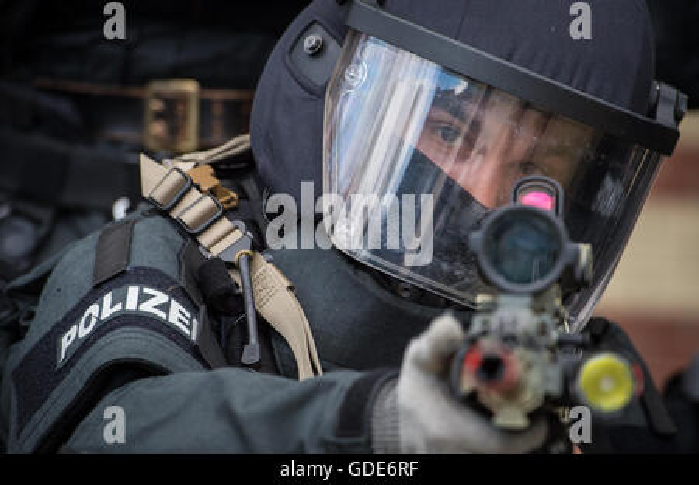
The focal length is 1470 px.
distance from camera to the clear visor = 112.4 cm
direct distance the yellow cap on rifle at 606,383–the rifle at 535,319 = 5.5 cm
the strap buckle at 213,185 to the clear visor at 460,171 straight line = 21.1 cm
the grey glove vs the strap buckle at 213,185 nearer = the grey glove
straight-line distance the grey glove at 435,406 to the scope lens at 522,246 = 11.2 cm
